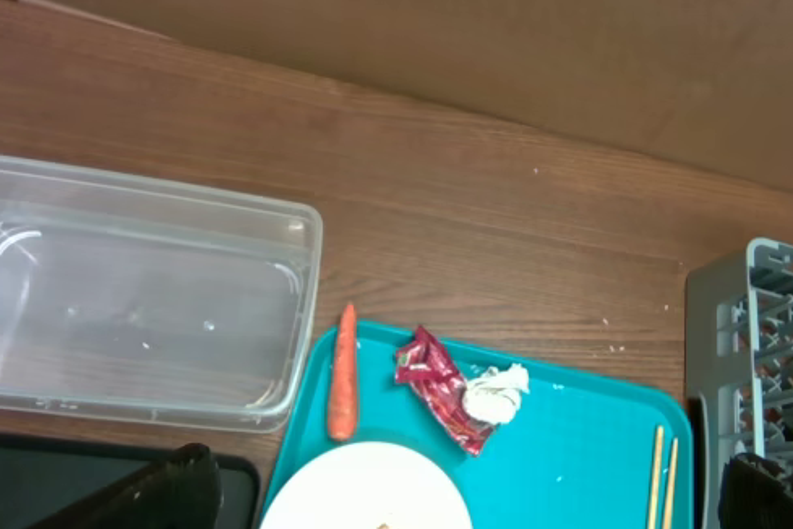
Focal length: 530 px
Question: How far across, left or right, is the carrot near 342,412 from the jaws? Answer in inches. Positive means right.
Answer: -4.6

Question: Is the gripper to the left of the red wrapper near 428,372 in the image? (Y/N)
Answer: N

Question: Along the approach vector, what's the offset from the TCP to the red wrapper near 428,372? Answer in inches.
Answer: 13.8

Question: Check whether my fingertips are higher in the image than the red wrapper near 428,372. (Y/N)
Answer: N

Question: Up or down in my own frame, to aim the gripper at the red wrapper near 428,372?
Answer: down

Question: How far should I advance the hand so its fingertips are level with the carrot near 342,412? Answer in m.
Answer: 0.309

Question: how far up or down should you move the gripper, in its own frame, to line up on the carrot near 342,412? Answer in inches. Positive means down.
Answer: 9.5

